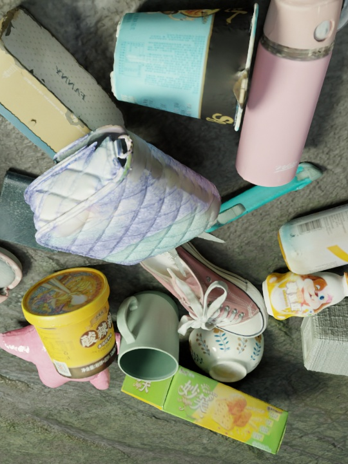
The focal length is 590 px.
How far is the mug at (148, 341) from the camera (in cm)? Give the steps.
Endpoints: (148, 291), (148, 381)
Real size ≈ 12.7 cm
Size in pixels = 381 - 291 = 90 px
Distance = focal length × real size / size in pixels = 590 × 12.7 / 90 = 83.3 cm
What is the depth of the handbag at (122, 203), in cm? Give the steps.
Endpoints: (24, 195), (220, 196)
Real size ≈ 19.6 cm
Size in pixels = √((220 - 24)² + (196 - 195)²) = 196 px
Distance = focal length × real size / size in pixels = 590 × 19.6 / 196 = 59.0 cm
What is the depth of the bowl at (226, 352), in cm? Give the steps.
Endpoints: (190, 350), (263, 350)
Real size ≈ 11.2 cm
Size in pixels = 263 - 190 = 73 px
Distance = focal length × real size / size in pixels = 590 × 11.2 / 73 = 90.5 cm
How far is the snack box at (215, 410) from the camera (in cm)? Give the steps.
Endpoints: (125, 376), (282, 438)
Real size ≈ 26.2 cm
Size in pixels = √((282 - 125)² + (438 - 376)²) = 169 px
Distance = focal length × real size / size in pixels = 590 × 26.2 / 169 = 91.5 cm
